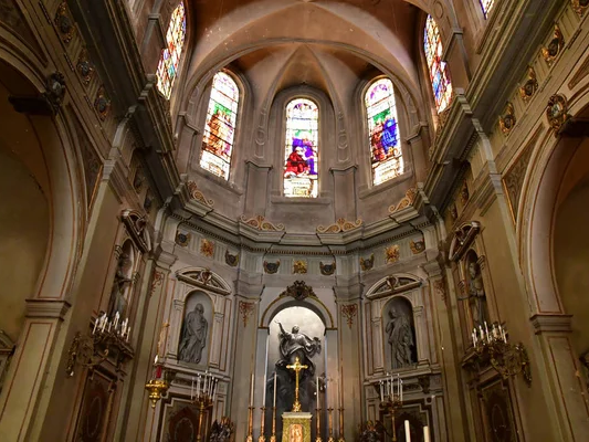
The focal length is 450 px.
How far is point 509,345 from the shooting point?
7.61 metres

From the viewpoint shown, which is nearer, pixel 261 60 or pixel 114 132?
pixel 114 132

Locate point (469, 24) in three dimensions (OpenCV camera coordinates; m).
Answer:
(3.84, -4.31, 9.89)

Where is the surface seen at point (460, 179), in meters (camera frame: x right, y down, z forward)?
(3.89, -0.97, 10.56)

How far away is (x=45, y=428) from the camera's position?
6.39m

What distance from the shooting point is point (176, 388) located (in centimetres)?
1105

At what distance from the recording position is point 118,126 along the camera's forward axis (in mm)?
9102

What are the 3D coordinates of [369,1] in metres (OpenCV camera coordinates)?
(2.45, -7.14, 14.73)

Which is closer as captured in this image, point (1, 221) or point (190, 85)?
point (1, 221)

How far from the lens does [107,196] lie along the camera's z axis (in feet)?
27.7

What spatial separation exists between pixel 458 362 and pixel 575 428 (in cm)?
436

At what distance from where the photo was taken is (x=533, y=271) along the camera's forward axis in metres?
7.12

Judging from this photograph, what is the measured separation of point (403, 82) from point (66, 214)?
10.9 m

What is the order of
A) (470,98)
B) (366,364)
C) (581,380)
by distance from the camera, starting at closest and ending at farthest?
1. (581,380)
2. (470,98)
3. (366,364)

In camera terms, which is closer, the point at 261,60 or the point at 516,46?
the point at 516,46

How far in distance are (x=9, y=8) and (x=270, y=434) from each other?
35.1ft

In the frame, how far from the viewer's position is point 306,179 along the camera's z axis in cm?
1606

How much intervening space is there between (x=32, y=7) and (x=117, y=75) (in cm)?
256

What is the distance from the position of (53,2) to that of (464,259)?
8999 millimetres

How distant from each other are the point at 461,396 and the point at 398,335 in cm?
257

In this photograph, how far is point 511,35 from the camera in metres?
7.39

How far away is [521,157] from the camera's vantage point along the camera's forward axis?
7.71 m

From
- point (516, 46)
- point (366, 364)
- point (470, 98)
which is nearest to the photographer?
point (516, 46)
